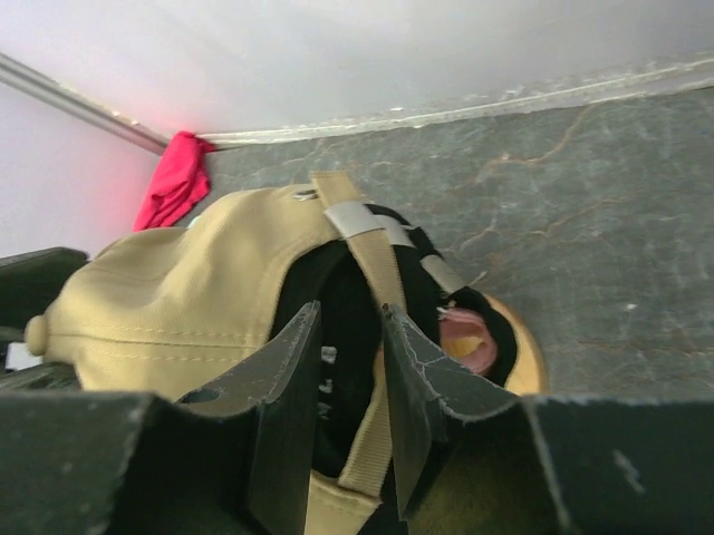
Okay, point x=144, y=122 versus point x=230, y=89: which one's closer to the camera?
Point x=230, y=89
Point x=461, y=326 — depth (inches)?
7.0 inches
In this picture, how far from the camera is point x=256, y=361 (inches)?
3.7 inches
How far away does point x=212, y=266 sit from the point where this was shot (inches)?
6.0 inches
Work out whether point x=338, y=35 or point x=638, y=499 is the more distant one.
Point x=338, y=35
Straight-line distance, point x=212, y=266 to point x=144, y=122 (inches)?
28.4 inches
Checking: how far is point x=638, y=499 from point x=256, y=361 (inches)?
3.0 inches
